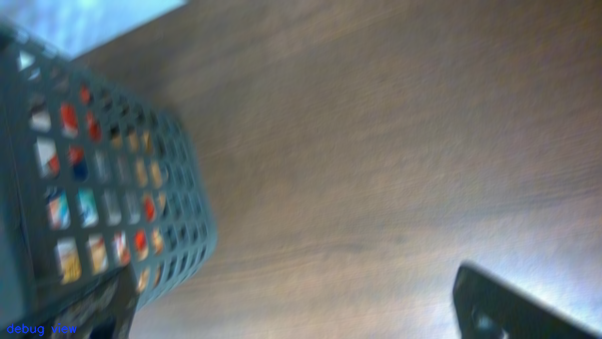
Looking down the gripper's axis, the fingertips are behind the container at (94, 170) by 144mm.
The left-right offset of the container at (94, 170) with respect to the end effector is 162mm to the left.
